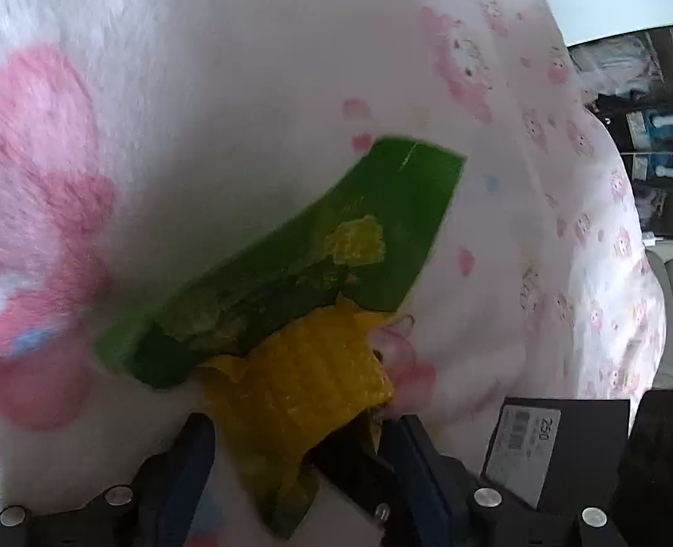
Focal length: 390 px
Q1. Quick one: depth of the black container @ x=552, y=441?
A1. 224 mm

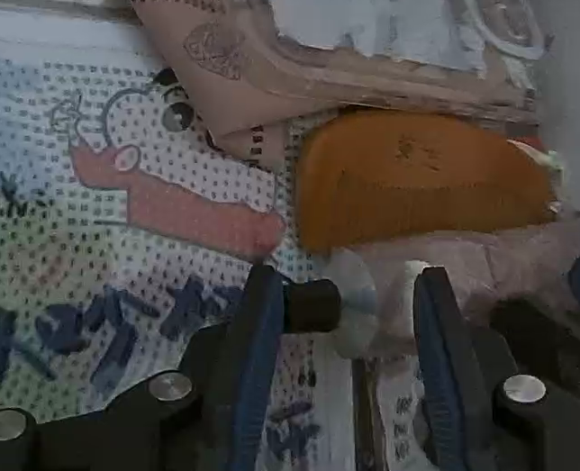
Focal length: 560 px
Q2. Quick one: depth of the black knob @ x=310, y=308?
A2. 140 mm

